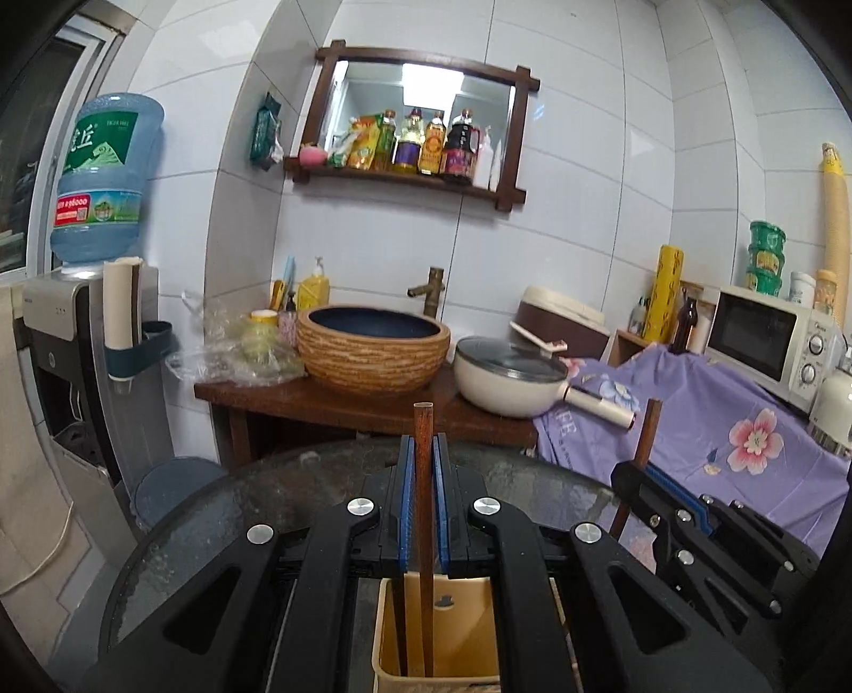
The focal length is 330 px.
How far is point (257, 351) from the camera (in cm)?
68.8
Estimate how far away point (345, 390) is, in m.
0.699
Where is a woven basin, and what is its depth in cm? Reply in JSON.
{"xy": [372, 344], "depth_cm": 63.9}
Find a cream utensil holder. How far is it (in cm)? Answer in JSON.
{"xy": [388, 629], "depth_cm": 13.4}
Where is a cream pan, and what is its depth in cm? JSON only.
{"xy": [511, 376], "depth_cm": 66.4}
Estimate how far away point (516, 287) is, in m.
1.058
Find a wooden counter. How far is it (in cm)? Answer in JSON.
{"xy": [329, 392], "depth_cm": 70.5}
